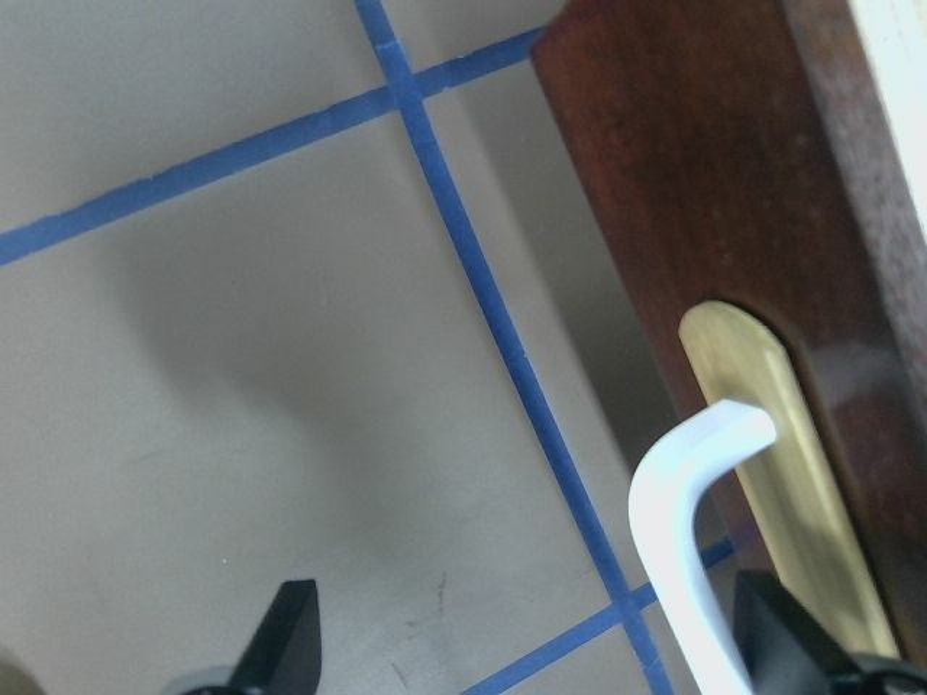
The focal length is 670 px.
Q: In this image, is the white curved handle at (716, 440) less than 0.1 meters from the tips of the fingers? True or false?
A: true
